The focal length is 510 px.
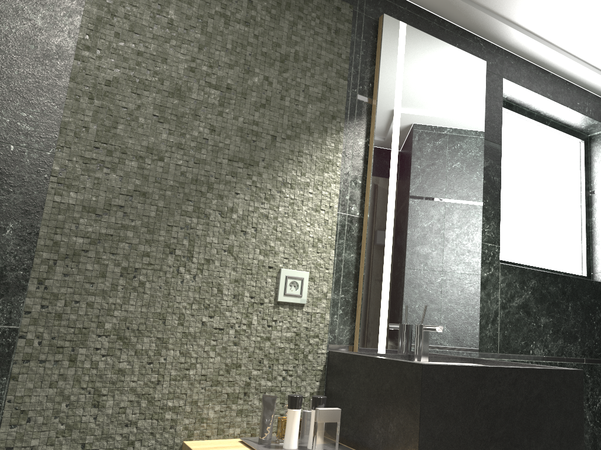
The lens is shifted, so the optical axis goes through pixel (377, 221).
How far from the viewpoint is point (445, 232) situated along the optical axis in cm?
247

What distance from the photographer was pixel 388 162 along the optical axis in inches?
92.0

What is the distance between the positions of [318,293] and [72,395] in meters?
0.90

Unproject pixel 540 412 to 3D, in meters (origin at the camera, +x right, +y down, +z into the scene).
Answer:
(0.58, 0.69, 1.83)

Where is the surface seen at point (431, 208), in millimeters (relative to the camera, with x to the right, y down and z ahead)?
(258, -61, 2439)

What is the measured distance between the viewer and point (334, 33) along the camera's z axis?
233 cm

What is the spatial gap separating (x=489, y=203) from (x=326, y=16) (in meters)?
1.24

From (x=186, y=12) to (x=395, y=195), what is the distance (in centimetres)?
112

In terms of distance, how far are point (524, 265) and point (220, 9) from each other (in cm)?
214

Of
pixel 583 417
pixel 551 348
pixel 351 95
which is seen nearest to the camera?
pixel 583 417

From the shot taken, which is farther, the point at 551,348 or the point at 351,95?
the point at 551,348

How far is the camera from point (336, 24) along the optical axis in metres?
2.34

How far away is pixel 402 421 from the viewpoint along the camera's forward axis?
1.61 metres

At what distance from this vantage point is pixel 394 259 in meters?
2.28

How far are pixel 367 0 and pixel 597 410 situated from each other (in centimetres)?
258

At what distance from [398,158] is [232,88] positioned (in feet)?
2.60

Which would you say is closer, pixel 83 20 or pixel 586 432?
pixel 83 20

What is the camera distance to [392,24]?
2468 millimetres

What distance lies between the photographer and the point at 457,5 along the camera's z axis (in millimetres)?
2622

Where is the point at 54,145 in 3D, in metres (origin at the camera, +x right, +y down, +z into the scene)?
(-1.05, -0.24, 1.66)

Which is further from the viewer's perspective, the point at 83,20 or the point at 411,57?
the point at 411,57

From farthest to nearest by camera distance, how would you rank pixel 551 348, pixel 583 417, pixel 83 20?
1. pixel 551 348
2. pixel 583 417
3. pixel 83 20

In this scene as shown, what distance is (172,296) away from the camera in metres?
1.79
